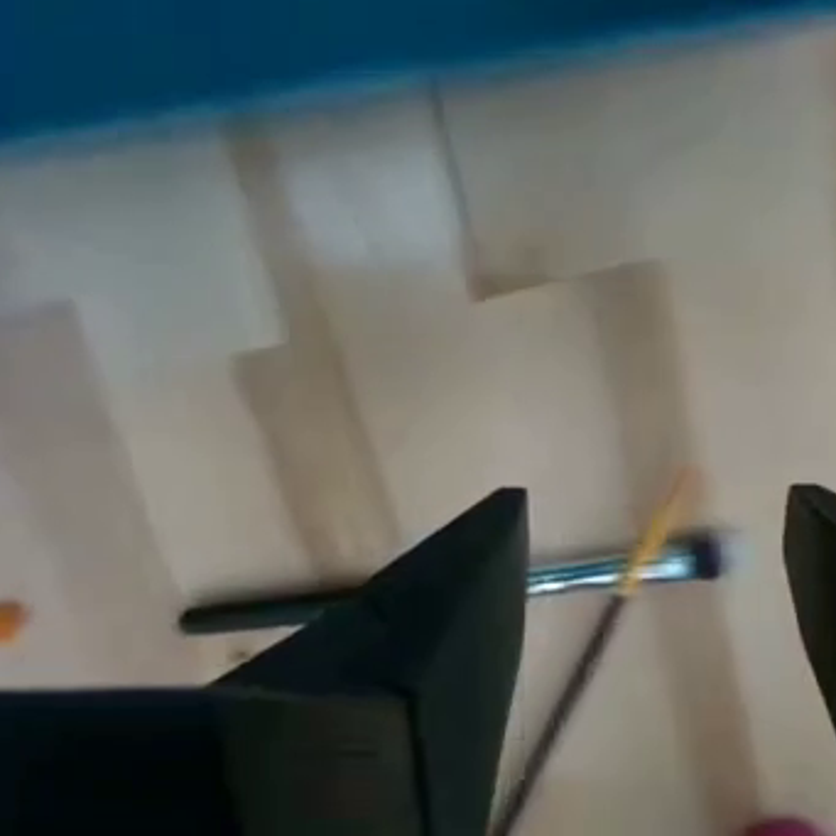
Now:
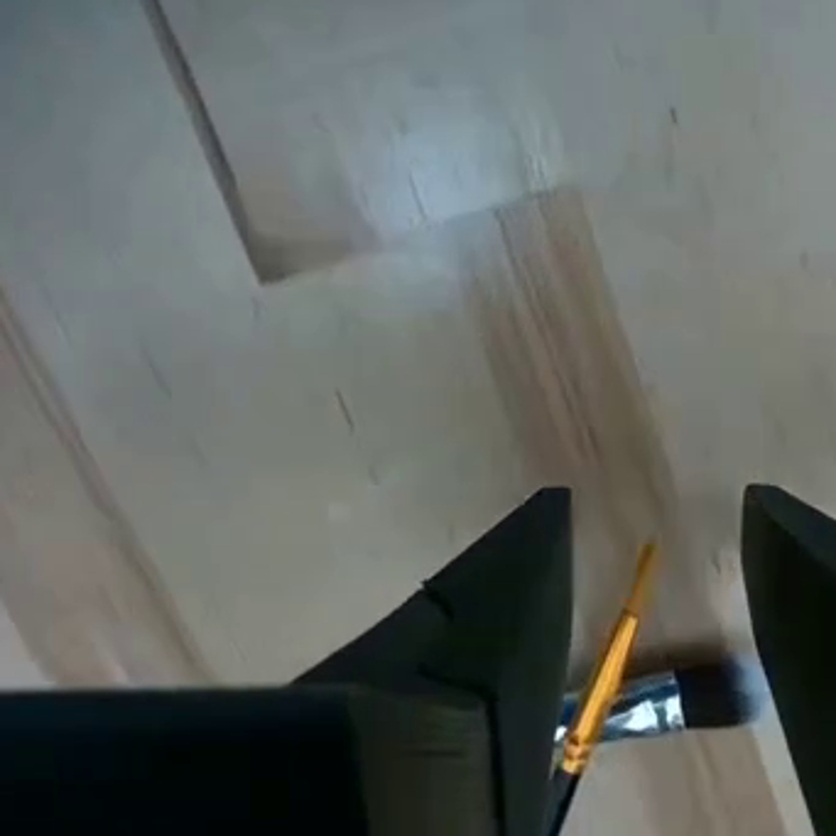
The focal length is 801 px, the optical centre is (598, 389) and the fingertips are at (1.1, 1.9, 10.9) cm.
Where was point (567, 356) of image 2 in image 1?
[643, 358]
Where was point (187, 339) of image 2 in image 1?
[422, 328]
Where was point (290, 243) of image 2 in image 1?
[493, 278]
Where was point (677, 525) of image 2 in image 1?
[697, 460]
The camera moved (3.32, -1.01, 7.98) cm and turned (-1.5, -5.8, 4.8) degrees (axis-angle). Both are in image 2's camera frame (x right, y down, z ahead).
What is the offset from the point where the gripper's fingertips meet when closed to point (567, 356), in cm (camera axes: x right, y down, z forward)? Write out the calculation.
Same point in image 1: (643, 358)
Lens distortion: small
With the camera's turn undone = (643, 358) rotated by (1.5, 5.8, -4.8) degrees = (721, 329)
Disparity in x = 721 - 567 = 154 px
Pixels from centre = 721 - 598 = 123 px
Depth = (focal length * move right - pixels from centre * move ahead) / disparity = (801 * 3.32 - 123 * 7.98) / 154 = (2659.32 - 981.54) / 154 = 1677.78 / 154 = 10.9 cm
Right of the camera = (x - centre x) * depth / focal length = (567 - 598) * 10.9 / 801 = -0.4 cm
Down from the camera = (y - centre y) * depth / focal length = (356 - 389) * 10.9 / 801 = -0.4 cm
Offset = (right, down, depth) - fingertips = (-0.4, -0.4, 10.9) - (1.1, 1.9, 10.9) = (-1.5, -2.3, 0.0) cm
Between the fingers? no
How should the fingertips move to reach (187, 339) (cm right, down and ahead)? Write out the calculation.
Same point in image 1: (422, 328)
Lens distortion: small
With the camera's turn undone = (422, 328) rotated by (1.5, 5.8, -4.8) degrees = (500, 319)
Disparity in x = 500 - 187 = 313 px
Pixels from centre = 500 - 598 = -98 px
Depth = (focal length * move right - pixels from centre * move ahead) / disparity = (801 * 3.32 - (-98) * 7.98) / 313 = (2659.32 - (-782.04)) / 313 = 3441.36 / 313 = 11.0 cm
Right of the camera = (x - centre x) * depth / focal length = (187 - 598) * 11.0 / 801 = -5.6 cm
Down from the camera = (y - centre y) * depth / focal length = (339 - 389) * 11.0 / 801 = -0.7 cm
Offset = (right, down, depth) - fingertips = (-5.6, -0.7, 11.0) - (1.1, 1.9, 10.9) = (-6.7, -2.6, 0.1) cm
Between the fingers? no
